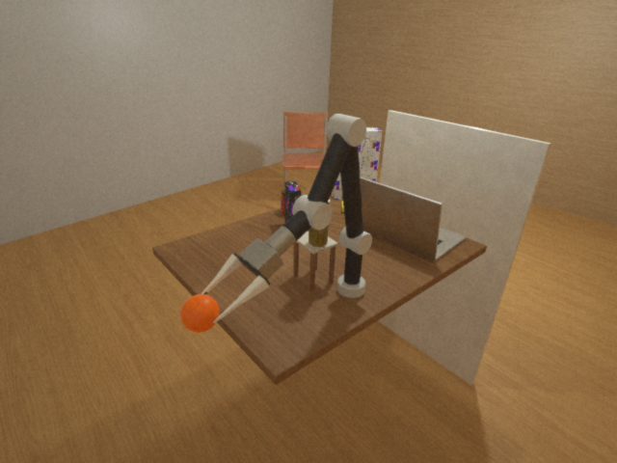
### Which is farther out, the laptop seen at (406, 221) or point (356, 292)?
the laptop seen at (406, 221)

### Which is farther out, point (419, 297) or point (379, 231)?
point (419, 297)

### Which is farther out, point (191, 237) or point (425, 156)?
point (425, 156)

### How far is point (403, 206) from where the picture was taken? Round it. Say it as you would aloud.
one hundred twenty-four centimetres

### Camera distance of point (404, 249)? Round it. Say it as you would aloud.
one hundred thirty-two centimetres

